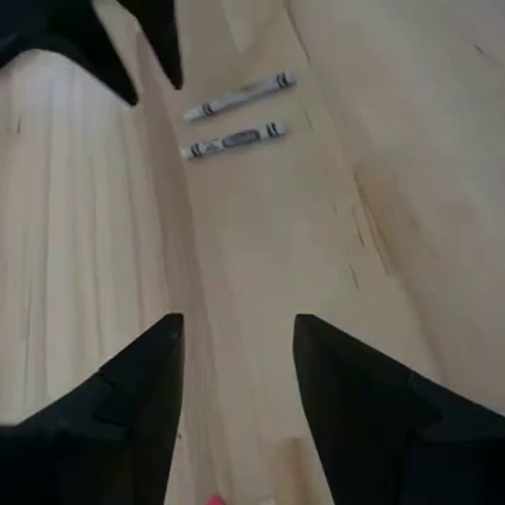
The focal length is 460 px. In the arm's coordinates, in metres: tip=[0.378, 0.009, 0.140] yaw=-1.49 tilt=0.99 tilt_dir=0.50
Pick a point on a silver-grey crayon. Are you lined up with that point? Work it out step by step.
Silver-grey crayon: pixel (282, 82)
Spot straight below the gripper: (387, 423)
Error right in the image ≈ -0.023 m
Error up in the image ≈ 0.229 m
Image right, in the arm's axes = (cos(yaw), sin(yaw)) = (cos(-1.49), sin(-1.49)) = (0.081, -0.997)
Image up, in the arm's axes = (-sin(yaw), cos(yaw)) = (0.997, 0.081)
Move = error right · image right + error up · image up = -0.023 · (0.081, -0.997) + 0.229 · (0.997, 0.081) = (0.226, 0.041) m
New position = tip + move = (0.378, 0.009) + (0.226, 0.041) = (0.604, 0.050) m
Length of the move = √(0.226² + 0.041²) = 0.230 m
Lined up (within 0.02 m)? 0.230 ≥ 0.02, so no
